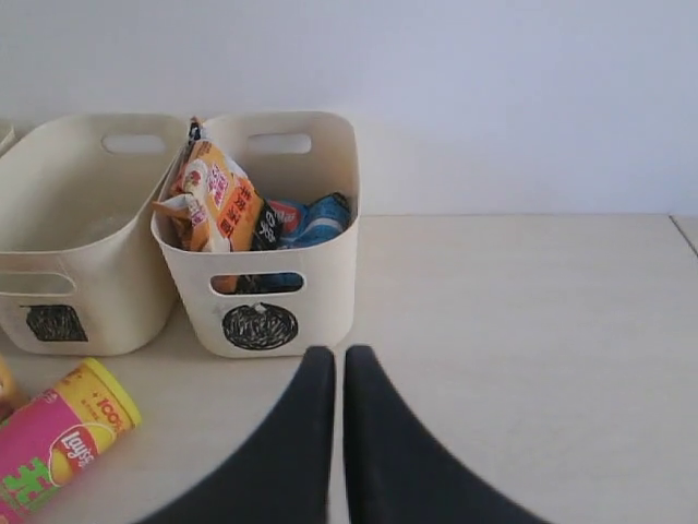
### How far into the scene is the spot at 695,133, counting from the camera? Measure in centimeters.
59.6 cm

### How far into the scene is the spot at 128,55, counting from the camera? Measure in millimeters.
570 mm

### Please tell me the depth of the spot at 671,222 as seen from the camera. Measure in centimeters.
65.9 cm

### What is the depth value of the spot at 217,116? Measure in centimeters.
61.2 cm

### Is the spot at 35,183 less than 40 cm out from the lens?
No

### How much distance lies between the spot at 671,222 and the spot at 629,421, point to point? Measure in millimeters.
311 mm

